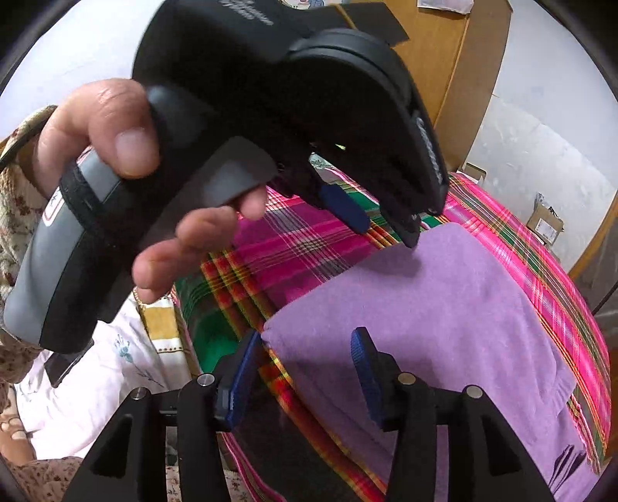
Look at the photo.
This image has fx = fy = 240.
Say which is more distant from the camera: the spot at 488,366 or the spot at 418,84.
The spot at 418,84 is deeper.
What's nearer the camera in this picture, the spot at 400,193 or the spot at 457,325?
The spot at 400,193 is closer to the camera.
Give me the range from the camera to the spot at 278,324. A rough figure will do.
The depth is 5 inches.
Guess how far the spot at 213,279 is from the lens. A rough figure will do.
Roughly 6 inches.
